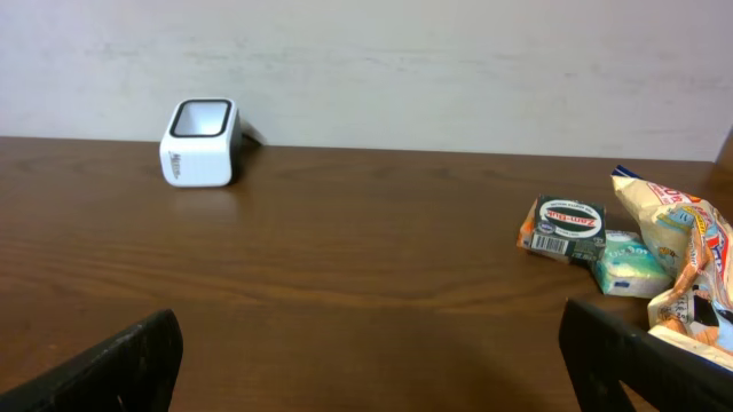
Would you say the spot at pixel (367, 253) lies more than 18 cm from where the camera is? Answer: yes
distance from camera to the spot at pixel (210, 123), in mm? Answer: 490 mm
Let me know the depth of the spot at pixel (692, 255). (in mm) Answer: 286 mm
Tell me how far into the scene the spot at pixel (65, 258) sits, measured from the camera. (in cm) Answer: 36.9 cm
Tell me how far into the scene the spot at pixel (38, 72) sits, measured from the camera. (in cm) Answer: 56.9 cm
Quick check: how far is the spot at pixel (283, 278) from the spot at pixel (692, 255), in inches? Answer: 13.4 in
